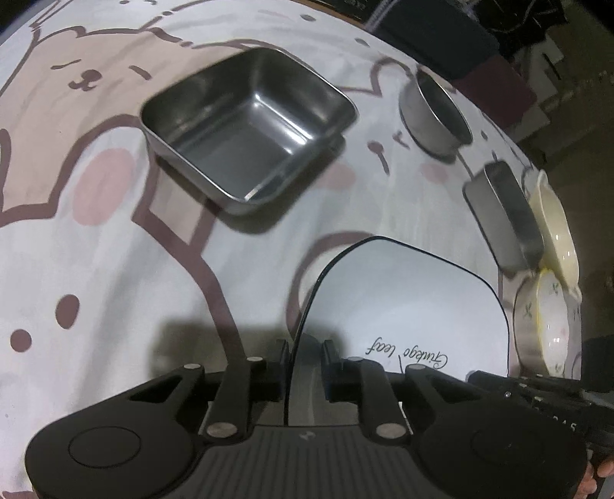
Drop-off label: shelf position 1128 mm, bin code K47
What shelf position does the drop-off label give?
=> The label gives a shelf position of 1128 mm.
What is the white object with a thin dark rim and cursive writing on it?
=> A plate
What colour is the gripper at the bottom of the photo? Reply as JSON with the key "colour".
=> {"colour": "black"}
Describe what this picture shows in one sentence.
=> A black gripper is over a white plate with writing on it, on a table covered with a cartoon-print cloth, with metal containers and pale bowls nearby.
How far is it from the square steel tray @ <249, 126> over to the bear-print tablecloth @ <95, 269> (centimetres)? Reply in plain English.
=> Going straight from the square steel tray @ <249, 126> to the bear-print tablecloth @ <95, 269> covers 15.8 centimeters.
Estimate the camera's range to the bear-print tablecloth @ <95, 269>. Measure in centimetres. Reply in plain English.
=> The bear-print tablecloth @ <95, 269> sits 14.2 centimeters from the camera.
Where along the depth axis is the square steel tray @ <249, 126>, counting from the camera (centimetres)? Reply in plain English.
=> The camera's distance to the square steel tray @ <249, 126> comes out to 20.6 centimeters.
